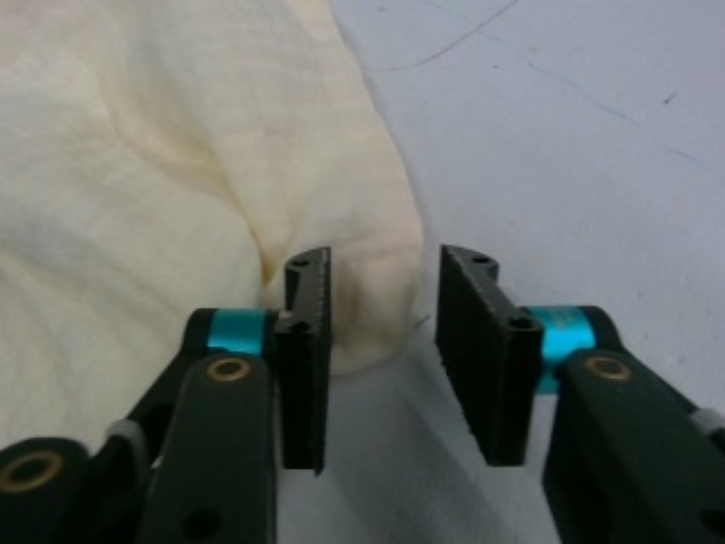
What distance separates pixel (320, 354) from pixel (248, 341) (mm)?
~12 millimeters
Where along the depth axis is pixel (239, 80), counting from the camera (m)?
~0.114 meters
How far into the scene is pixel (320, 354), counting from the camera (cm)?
~7.1 centimeters
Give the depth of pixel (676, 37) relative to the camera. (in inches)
~5.5 inches
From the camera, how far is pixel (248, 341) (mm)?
~75 millimeters
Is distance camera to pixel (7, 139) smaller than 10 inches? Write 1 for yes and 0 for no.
1
